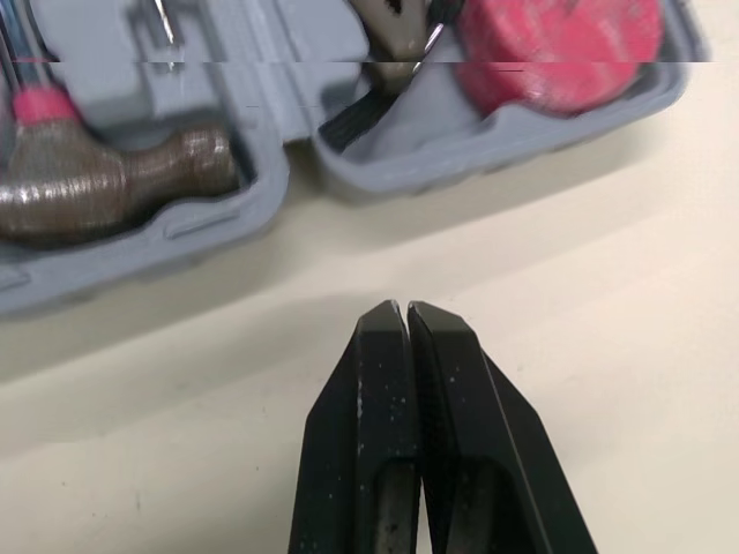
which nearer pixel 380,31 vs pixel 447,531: pixel 447,531
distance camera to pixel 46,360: 9.7 cm
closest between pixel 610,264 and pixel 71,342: pixel 71,342
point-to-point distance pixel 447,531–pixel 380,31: 10.8 cm
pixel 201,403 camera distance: 10.2 cm
